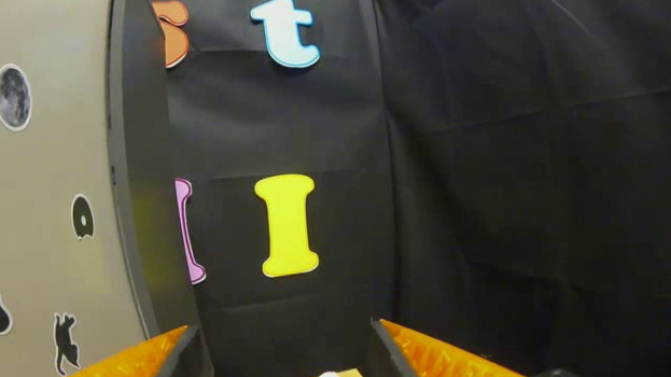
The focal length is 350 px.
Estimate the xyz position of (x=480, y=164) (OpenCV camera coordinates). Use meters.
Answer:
(0.325, -0.056, 0.716)

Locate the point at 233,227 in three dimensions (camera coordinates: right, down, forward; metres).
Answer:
(-0.256, 0.115, 0.840)

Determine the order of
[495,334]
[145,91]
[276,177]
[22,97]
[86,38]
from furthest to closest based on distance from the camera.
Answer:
[276,177], [495,334], [145,91], [86,38], [22,97]

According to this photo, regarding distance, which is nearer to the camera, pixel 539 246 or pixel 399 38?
pixel 539 246

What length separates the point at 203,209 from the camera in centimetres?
80.7

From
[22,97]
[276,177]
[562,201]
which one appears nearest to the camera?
[22,97]

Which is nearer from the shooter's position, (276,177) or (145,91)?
(145,91)

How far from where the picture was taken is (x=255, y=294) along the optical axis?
33.92 inches

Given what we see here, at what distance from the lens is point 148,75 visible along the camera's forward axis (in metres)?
0.43

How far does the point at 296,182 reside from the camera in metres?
0.92

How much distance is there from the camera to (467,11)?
645 millimetres

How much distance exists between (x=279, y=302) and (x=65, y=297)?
76.6 centimetres

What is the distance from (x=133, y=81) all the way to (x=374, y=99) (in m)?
0.80

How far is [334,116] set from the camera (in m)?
0.97

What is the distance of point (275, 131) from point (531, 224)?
0.67m

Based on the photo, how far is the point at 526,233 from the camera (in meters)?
0.60

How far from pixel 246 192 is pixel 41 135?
69.2 centimetres

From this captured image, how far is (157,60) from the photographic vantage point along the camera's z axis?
50.5 cm

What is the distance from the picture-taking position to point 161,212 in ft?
1.45

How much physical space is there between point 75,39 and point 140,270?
10.78 inches

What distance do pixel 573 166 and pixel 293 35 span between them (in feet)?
2.70

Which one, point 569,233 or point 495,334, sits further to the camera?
point 495,334

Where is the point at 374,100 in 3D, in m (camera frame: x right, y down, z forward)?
(0.127, -0.305, 1.035)
